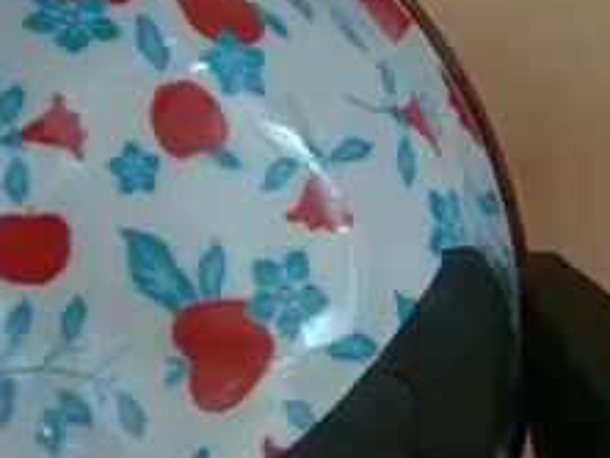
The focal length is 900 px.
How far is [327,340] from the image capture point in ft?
0.496

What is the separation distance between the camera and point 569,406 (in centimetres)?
7.9

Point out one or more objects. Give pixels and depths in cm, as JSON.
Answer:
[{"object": "white floral-speckled round bowl", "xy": [103, 166], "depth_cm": 15.5}]

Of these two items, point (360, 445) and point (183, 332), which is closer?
point (360, 445)

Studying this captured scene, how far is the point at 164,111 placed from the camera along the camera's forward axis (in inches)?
5.81

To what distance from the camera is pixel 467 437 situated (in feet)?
0.210

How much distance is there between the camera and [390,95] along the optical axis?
0.123 metres

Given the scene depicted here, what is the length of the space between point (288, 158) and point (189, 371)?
4.2cm

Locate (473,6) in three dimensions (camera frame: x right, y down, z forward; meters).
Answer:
(0.030, -0.039, 0.155)

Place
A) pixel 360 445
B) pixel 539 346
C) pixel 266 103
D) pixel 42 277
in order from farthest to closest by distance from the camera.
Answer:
pixel 42 277, pixel 266 103, pixel 539 346, pixel 360 445

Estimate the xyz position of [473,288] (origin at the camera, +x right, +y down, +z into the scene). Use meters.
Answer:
(0.018, 0.006, 0.093)

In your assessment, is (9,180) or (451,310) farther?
(9,180)

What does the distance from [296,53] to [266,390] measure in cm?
5.8

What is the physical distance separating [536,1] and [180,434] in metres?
0.096

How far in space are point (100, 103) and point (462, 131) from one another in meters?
0.072

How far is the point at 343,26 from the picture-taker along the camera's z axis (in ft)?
0.395

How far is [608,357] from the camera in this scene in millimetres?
76

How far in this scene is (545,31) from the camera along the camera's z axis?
0.151 m
